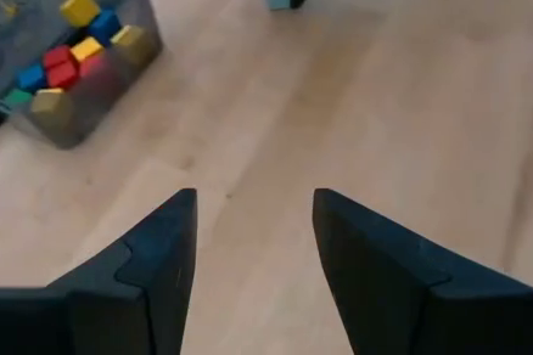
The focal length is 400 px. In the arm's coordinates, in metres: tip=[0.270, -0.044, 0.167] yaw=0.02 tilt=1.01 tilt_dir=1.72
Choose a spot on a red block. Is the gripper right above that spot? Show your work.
Red block: at (61, 75)
Spot straight below the gripper: (287, 340)
Error right in the image ≈ -0.217 m
Error up in the image ≈ 0.268 m
Image right, in the arm's axes = (cos(yaw), sin(yaw)) = (cos(0.02), sin(0.02)) = (1.000, 0.020)
Image up, in the arm's axes = (-sin(yaw), cos(yaw)) = (-0.020, 1.000)
Move = error right × image right + error up × image up = -0.217 × (1.000, 0.020) + 0.268 × (-0.020, 1.000) = (-0.222, 0.264) m
Target = tip + move = (0.270, -0.044) + (-0.222, 0.264) = (0.048, 0.220) m
Length of the move = √((-0.222)² + 0.264²) = 0.345 m
Lined up (within 0.02 m)? 0.345 ≥ 0.02, so no
